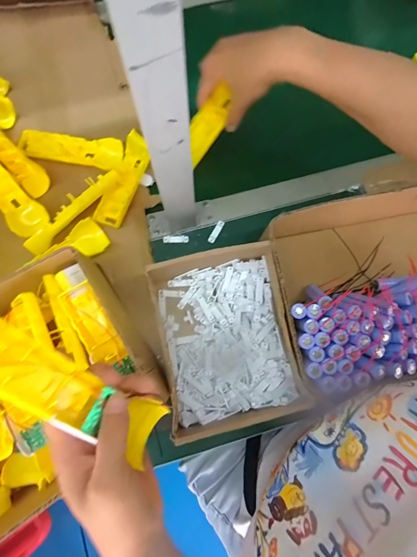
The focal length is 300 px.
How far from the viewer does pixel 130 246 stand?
0.436 meters

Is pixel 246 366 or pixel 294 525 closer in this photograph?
pixel 294 525

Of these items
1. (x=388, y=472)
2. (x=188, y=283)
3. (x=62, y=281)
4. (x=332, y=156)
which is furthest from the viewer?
(x=332, y=156)

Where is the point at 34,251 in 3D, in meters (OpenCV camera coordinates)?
(-0.235, -0.036, 0.402)

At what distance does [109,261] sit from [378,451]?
372mm

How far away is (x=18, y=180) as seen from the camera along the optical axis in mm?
457

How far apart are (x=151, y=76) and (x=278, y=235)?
300 millimetres

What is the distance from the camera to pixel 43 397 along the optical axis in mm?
223

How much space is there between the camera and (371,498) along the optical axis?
0.694 feet

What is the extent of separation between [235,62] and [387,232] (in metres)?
0.319

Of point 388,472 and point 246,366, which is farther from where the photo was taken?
point 246,366

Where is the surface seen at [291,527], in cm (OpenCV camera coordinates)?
(6.2, 18.5, 22.1)

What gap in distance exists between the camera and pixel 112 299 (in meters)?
0.363

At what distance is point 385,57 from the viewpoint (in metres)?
0.280

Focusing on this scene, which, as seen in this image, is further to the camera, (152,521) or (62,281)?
(62,281)

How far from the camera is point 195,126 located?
1.375 feet

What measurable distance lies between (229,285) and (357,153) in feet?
1.041

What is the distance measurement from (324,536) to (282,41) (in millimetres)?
451

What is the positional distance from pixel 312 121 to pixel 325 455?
482mm

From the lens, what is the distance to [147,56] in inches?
7.31

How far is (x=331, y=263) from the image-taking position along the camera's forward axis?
0.447 metres

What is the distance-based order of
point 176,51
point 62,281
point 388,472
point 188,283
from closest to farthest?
point 176,51
point 388,472
point 62,281
point 188,283

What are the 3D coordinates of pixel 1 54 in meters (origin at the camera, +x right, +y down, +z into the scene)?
(-0.370, -0.398, 0.529)
